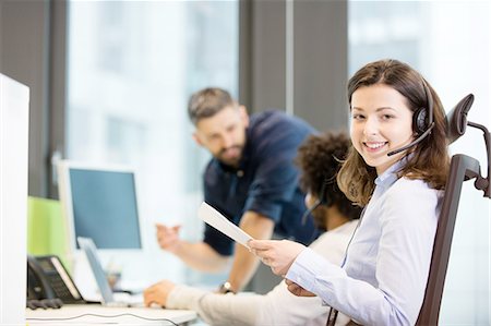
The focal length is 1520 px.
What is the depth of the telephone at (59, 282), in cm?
408.3
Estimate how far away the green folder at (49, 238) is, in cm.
479.6
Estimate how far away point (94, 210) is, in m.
4.381
